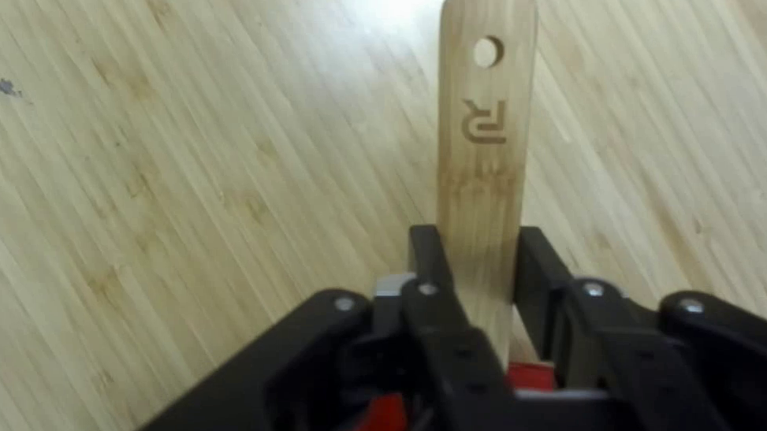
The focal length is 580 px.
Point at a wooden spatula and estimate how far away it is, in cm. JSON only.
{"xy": [490, 16], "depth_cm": 14.3}
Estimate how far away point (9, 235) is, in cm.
24.7
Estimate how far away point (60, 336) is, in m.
0.248
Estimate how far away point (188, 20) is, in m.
0.247
